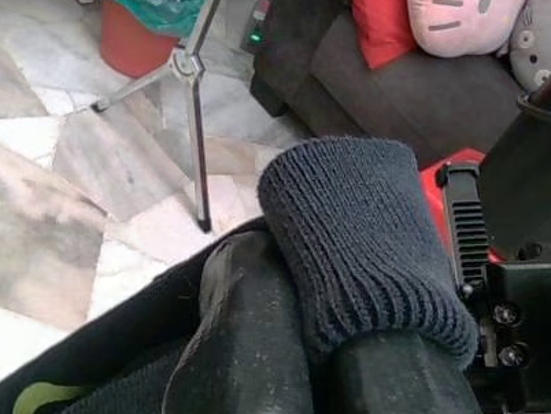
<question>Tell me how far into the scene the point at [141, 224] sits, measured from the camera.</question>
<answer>Roughly 118 cm from the viewpoint.</answer>
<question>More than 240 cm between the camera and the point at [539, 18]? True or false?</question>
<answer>false</answer>
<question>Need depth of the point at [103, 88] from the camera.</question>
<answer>It's roughly 139 cm from the lens.</answer>
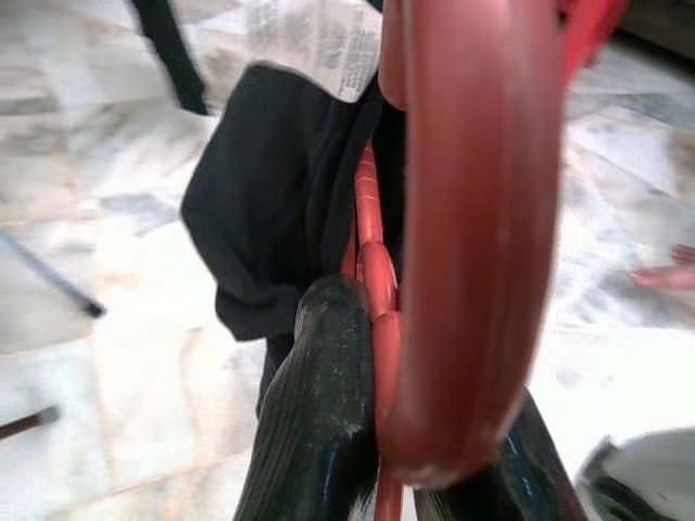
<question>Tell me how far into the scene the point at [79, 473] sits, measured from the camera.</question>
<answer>Roughly 74 cm from the viewpoint.</answer>
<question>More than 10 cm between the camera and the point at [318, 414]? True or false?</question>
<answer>false</answer>
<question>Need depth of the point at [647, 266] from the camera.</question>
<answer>It's roughly 101 cm from the lens.</answer>
